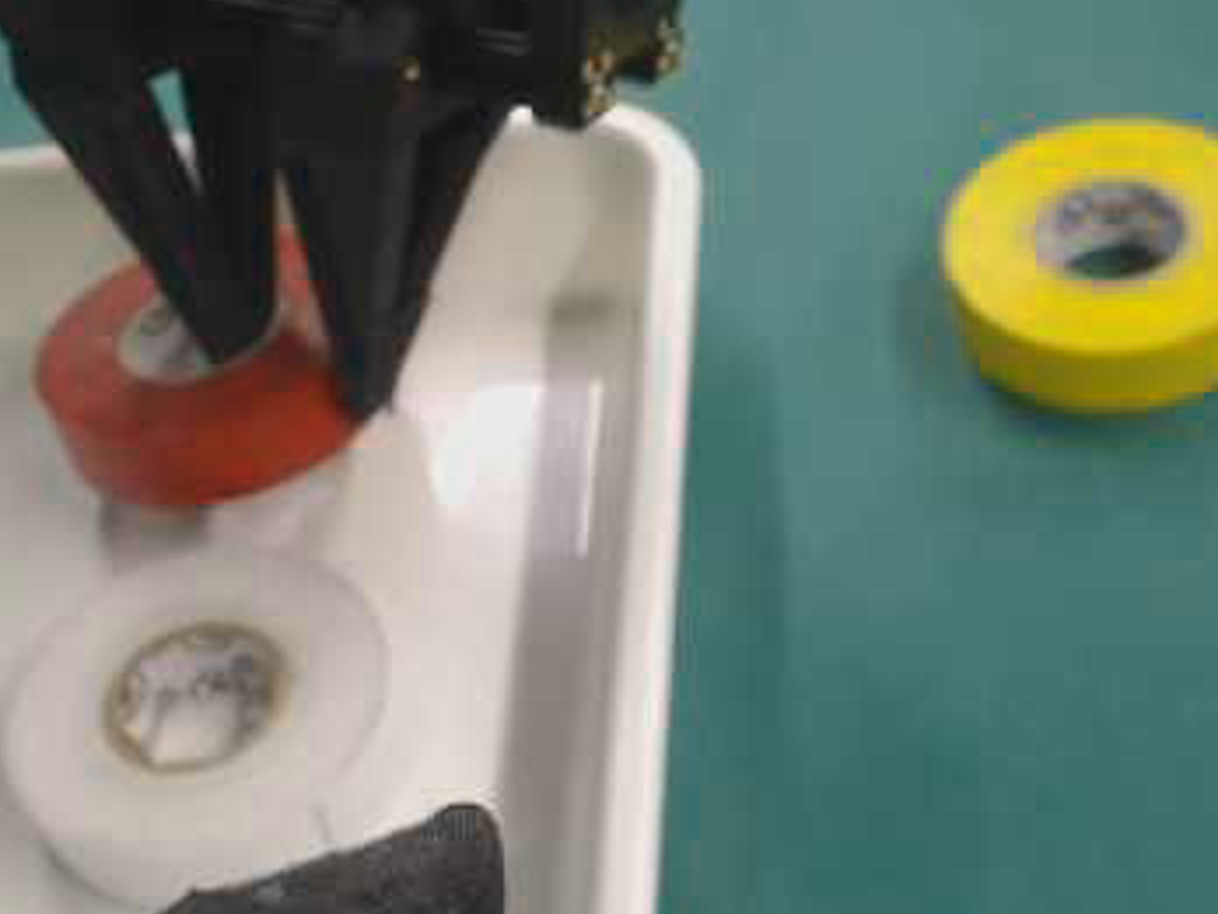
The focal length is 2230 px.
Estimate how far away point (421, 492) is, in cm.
49.9
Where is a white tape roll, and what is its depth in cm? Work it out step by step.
Pixel: (187, 723)
Edges: (13, 784), (388, 659)
Span in pixels = √((388 − 13)² + (784 − 659)²) = 395 px
Real span ≈ 7.7 cm
Depth = focal length × real span / span in pixels = 2230 × 7.7 / 395 = 43.5 cm
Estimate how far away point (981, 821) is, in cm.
43.2
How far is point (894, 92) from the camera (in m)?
0.565
